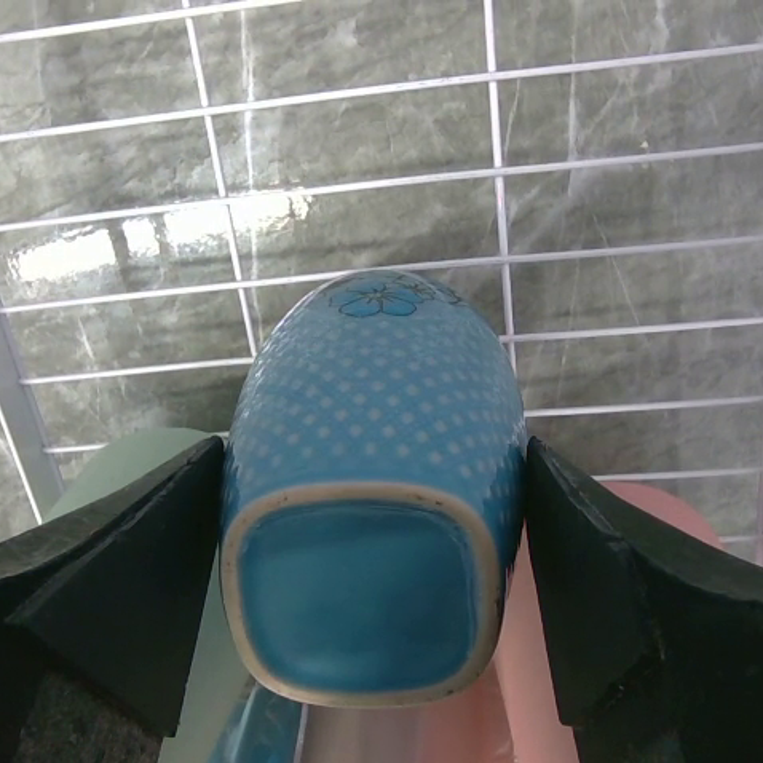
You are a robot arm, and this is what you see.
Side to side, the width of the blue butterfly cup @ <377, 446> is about 5.8cm.
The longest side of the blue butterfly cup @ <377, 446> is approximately 10.1cm.
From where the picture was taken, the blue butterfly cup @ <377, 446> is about 11.4cm away.
